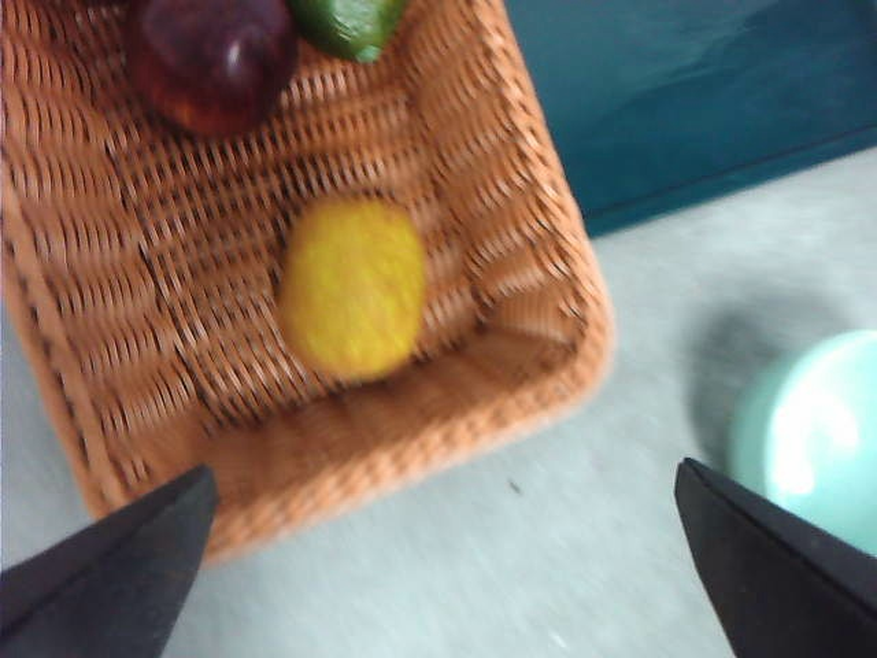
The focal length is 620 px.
<question>Looking at the small oval golden-brown kiwifruit at [354, 288], how wide is it? Reply in plain English.</question>
<answer>Roughly 5.5 centimetres.</answer>
